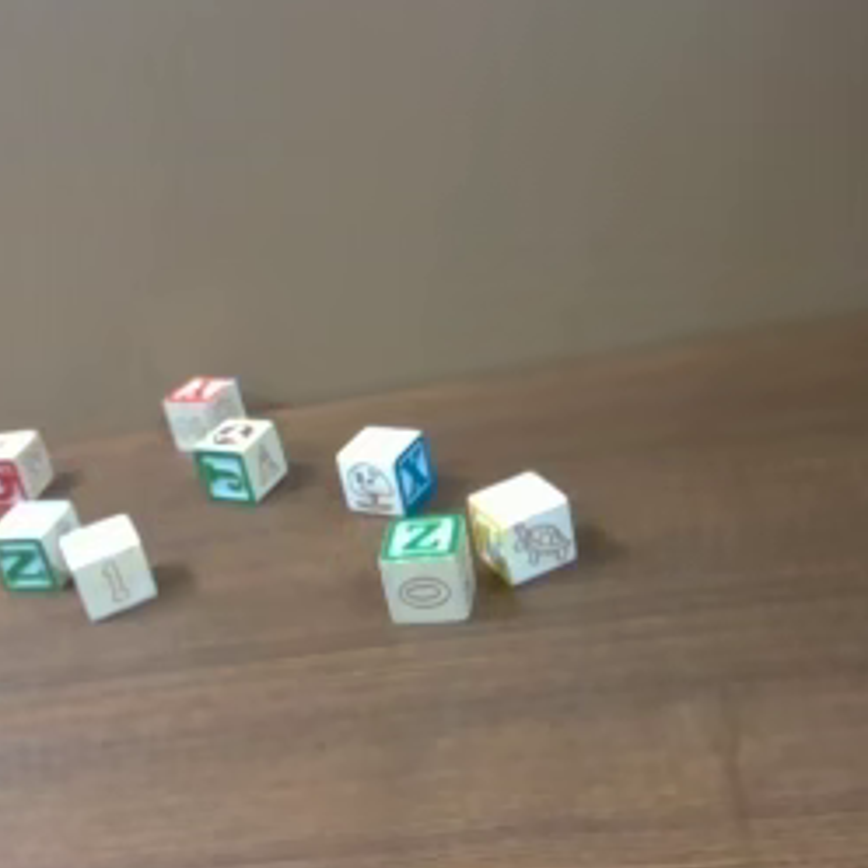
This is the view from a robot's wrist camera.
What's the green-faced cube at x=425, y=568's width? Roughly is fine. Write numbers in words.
three centimetres
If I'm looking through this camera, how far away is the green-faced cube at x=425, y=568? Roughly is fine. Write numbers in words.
forty-three centimetres
